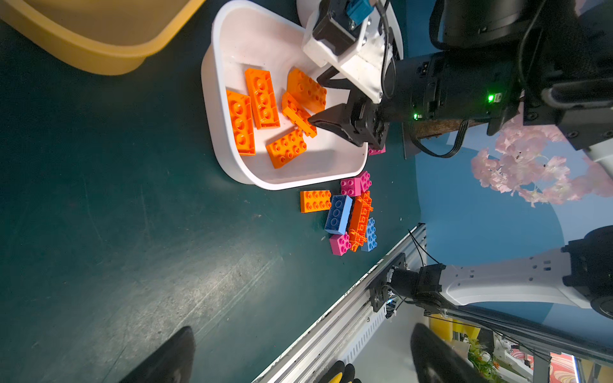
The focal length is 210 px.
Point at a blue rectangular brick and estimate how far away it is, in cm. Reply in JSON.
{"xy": [337, 220], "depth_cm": 37.2}
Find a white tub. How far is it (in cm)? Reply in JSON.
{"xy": [256, 39], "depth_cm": 24.0}
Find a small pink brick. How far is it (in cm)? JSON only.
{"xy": [339, 241], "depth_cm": 38.3}
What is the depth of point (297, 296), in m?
0.336
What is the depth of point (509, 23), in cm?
14.1
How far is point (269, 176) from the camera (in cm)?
28.5
